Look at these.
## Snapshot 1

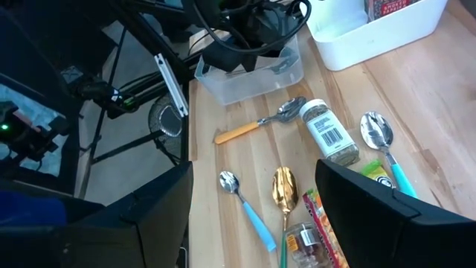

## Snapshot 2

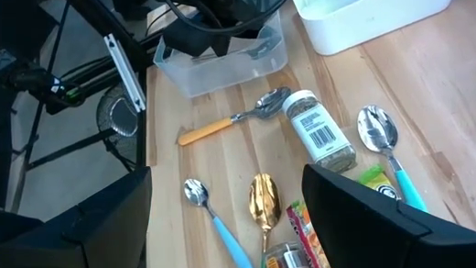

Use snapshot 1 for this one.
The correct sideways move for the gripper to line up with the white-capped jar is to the right.
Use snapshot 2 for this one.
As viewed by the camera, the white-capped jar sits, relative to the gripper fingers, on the right.
